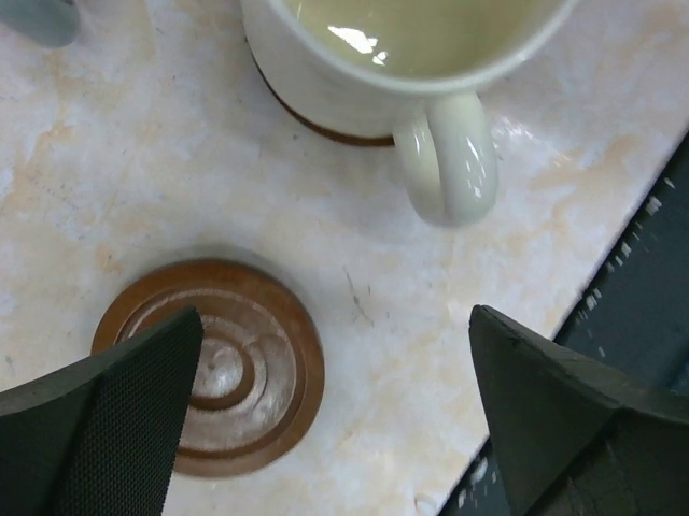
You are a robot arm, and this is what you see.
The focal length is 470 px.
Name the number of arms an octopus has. Eight arms.
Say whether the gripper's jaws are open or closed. Open.
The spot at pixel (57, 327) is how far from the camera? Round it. 22cm.
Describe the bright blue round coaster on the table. The round coaster is actually brown, with circular grooves.
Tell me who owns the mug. Can't tell from the photo.
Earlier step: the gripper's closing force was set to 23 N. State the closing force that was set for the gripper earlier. The gripper's closing force was set to 23 N.
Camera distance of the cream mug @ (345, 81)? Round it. 12cm.
